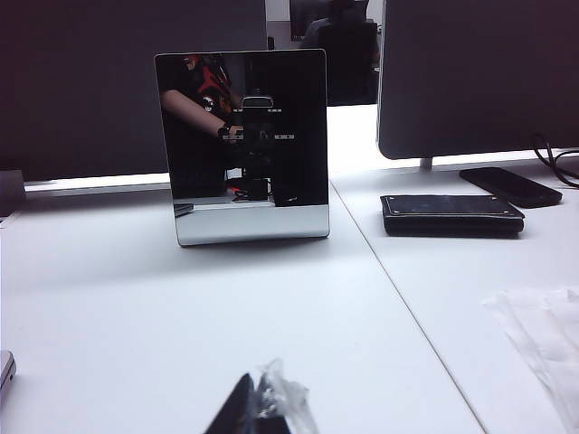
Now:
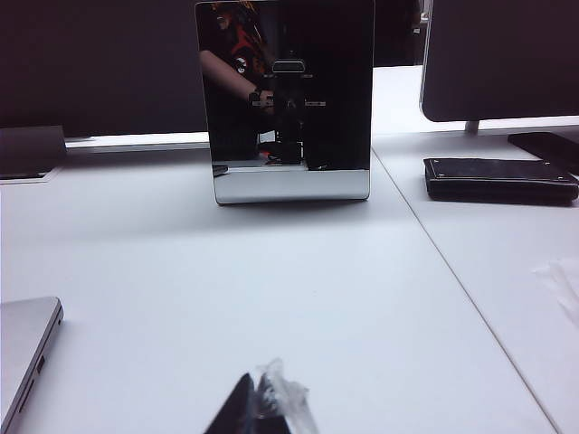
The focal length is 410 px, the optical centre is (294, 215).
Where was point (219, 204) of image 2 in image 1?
[181, 246]
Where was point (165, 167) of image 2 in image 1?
[127, 209]
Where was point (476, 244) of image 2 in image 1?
[430, 278]
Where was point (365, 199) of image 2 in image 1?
[326, 236]
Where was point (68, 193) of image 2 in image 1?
[26, 239]
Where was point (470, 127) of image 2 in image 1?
[425, 163]
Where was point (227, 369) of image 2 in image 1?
[187, 418]
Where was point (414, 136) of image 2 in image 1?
[371, 173]
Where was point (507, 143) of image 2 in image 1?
[459, 178]
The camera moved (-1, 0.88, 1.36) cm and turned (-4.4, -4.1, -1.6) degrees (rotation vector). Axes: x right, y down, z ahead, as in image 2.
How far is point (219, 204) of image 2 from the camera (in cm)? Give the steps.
In image 1: (181, 246)
Lens distortion: small
With the camera's turn undone = (181, 246) rotated by (4.4, 4.1, 1.6) degrees = (212, 211)
Parallax in x = 212 - 219 = -7 px, too small to triangulate
Estimated depth ~ 53.1 cm
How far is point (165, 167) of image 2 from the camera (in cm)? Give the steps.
In image 1: (127, 209)
Lens distortion: small
With the camera's turn undone = (127, 209) rotated by (4.4, 4.1, 1.6) degrees = (160, 174)
Parallax in y = 174 - 167 = 7 px, too small to triangulate
Estimated depth ~ 65.3 cm
